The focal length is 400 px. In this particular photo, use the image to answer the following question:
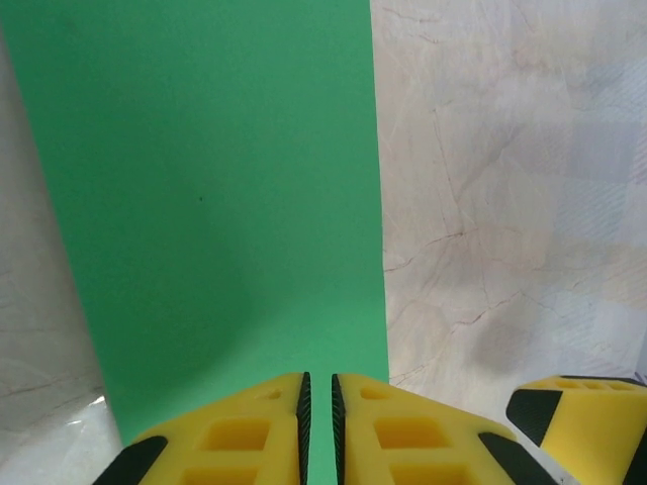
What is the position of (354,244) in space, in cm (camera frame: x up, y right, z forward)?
(0.0, 1.3, 13.7)

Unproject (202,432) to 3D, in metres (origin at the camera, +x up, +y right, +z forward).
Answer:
(-0.031, -0.019, 0.065)

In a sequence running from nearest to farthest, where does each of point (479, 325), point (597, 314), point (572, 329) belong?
point (479, 325) < point (572, 329) < point (597, 314)

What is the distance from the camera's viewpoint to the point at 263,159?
10.9 centimetres

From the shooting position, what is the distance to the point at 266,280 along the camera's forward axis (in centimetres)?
11.7

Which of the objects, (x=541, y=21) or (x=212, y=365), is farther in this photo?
(x=541, y=21)

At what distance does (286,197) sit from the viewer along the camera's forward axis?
11.6cm

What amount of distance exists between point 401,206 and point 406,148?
0.02m

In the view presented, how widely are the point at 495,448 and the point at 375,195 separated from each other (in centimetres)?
9.3

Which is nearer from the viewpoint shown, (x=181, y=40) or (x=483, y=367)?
(x=181, y=40)

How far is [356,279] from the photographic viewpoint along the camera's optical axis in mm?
141

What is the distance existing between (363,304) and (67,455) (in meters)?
0.10

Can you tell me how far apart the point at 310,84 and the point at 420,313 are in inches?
4.17

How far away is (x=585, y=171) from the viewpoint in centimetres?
26.1

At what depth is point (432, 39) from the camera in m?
0.14

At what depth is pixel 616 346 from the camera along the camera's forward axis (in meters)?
0.42

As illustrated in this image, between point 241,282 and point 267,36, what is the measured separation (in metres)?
0.07

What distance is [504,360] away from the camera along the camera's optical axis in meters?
0.24

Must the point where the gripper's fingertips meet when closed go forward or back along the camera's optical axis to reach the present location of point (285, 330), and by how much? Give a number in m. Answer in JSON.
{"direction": "forward", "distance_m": 0.033}

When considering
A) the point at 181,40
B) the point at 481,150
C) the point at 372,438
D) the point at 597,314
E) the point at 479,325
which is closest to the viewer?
the point at 372,438

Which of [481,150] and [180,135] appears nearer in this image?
[180,135]

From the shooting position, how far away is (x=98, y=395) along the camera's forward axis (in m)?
0.09

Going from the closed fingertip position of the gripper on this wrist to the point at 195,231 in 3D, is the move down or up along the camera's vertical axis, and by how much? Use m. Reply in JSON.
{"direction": "up", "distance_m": 0.038}

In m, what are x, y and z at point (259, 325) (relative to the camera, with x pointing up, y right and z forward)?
(-0.025, -0.017, 0.119)

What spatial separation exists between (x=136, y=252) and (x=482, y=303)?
0.568ft

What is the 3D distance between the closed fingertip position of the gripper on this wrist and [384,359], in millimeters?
75

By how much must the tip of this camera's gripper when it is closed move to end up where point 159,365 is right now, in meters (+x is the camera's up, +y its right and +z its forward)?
(0.004, -0.041, 0.008)
